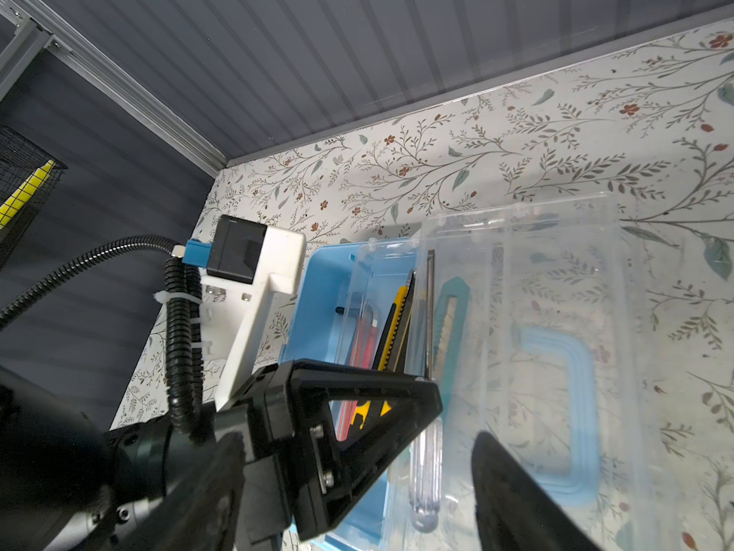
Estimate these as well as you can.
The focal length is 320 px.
1. Where along the depth axis is the spot at pixel (667, 76), counting from the camera? (Unit: centimetres)
33.7
2. How far is it from the spot at pixel (257, 506) over to the spot at pixel (274, 19)? (Unit: centimetres)
57.7
3. Depth estimate for the spot at pixel (274, 19), please. (Unit: centimetres)
47.4
